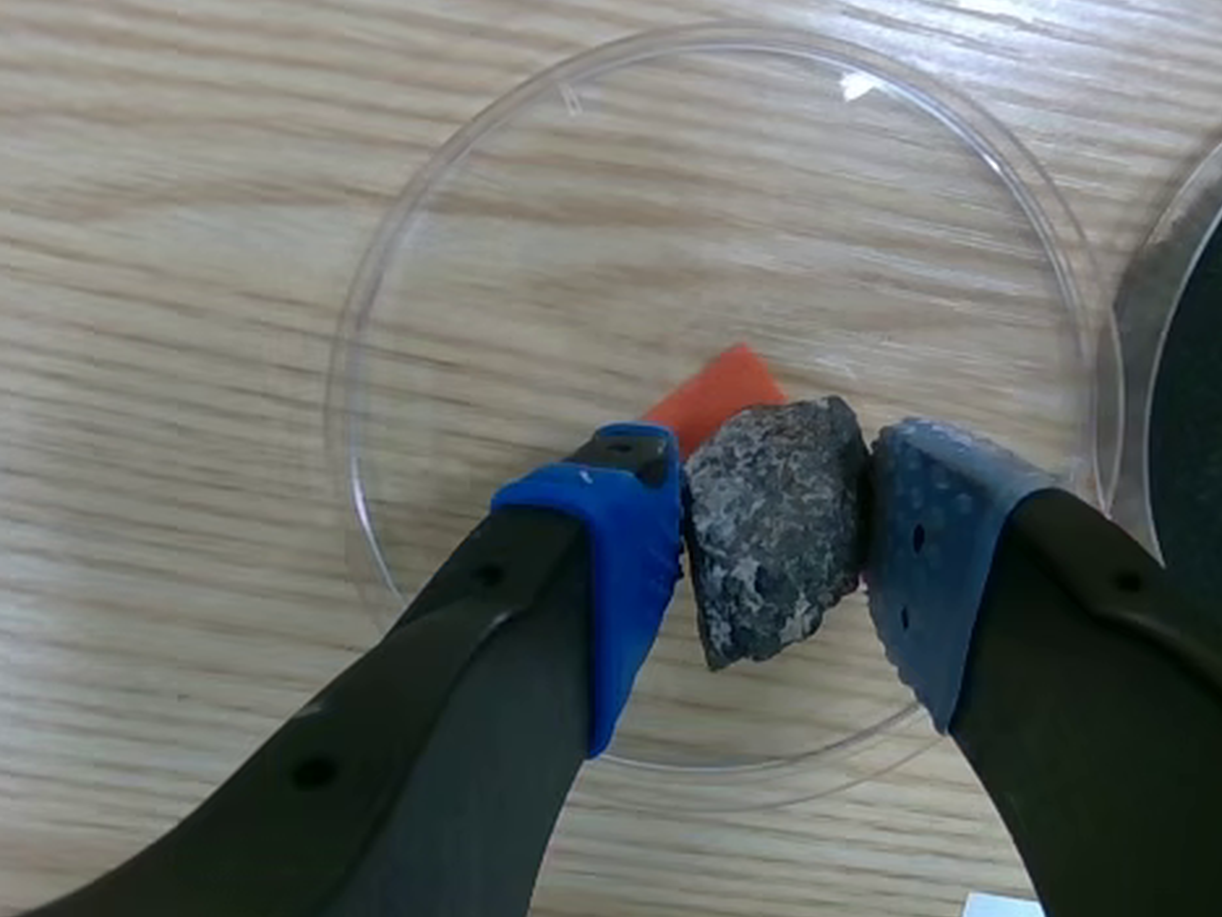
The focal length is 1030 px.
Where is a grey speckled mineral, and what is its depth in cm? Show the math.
Position in the image: (776, 531)
Opposite edges: (688, 544), (864, 520)
Apparent span = √((864 − 688)² + (544 − 520)²) = 178 px
Physical span ≈ 2.5 cm
Distance = focal length × physical span / apparent span = 1030 × 2.5 / 178 = 14.5 cm
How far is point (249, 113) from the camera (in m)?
0.12
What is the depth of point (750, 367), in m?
0.13
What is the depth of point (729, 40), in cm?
11.9
